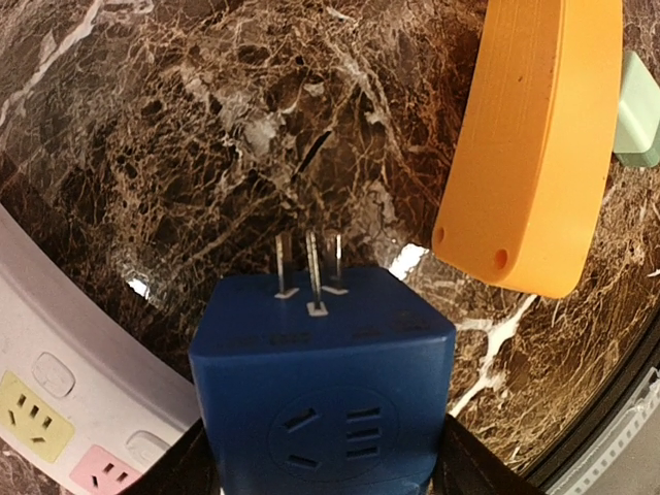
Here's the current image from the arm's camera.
- If this photo were rotated 90 degrees counterclockwise, would the white power strip seen at (93, 407) end up nearer the bottom or top?
= bottom
- Starting above the white power strip seen at (93, 407), does the gripper need to move left in the image to reach the plug seen at (322, 381)?
= no
